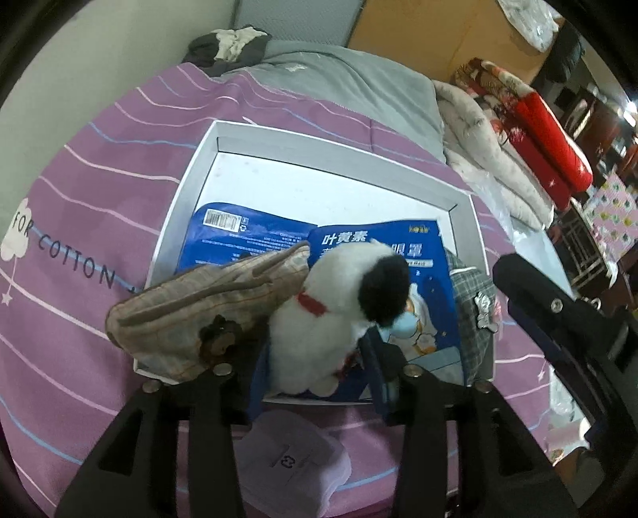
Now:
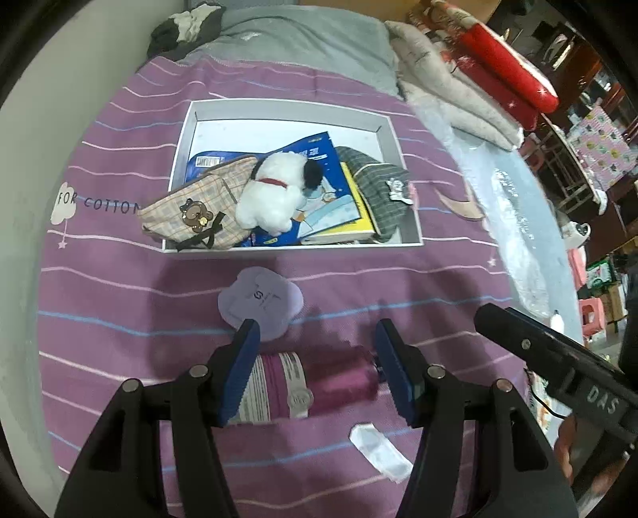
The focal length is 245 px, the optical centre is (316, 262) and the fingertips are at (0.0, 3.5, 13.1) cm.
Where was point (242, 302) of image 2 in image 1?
[263, 471]
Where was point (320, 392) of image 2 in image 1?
out of view
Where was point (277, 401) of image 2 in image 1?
out of view
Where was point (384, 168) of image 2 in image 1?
[472, 277]
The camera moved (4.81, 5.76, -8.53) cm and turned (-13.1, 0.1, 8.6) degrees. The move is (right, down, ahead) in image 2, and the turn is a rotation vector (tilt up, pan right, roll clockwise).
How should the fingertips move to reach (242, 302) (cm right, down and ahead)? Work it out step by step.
Match in image 1: (263, 471)
Lens distortion: too large to triangulate
Depth by eye ≈ 20.3 cm
Right of the camera ≈ -6.4 cm
Down from the camera ≈ 3.5 cm
Offset = (right, down, depth) − fingertips = (-6.4, 3.5, 20.3) − (0.0, 3.5, 13.1) = (-6.4, 0.0, 7.2) cm
Between the fingers? no
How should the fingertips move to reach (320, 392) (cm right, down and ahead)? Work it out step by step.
Match in image 1: out of view, so can't triangulate
Depth by eye ≈ 15.6 cm
Right of the camera ≈ 0.3 cm
Down from the camera ≈ 9.2 cm
Offset = (right, down, depth) − fingertips = (0.3, 9.2, 15.6) − (0.0, 3.5, 13.1) = (0.3, 5.7, 2.5) cm
Between the fingers? no
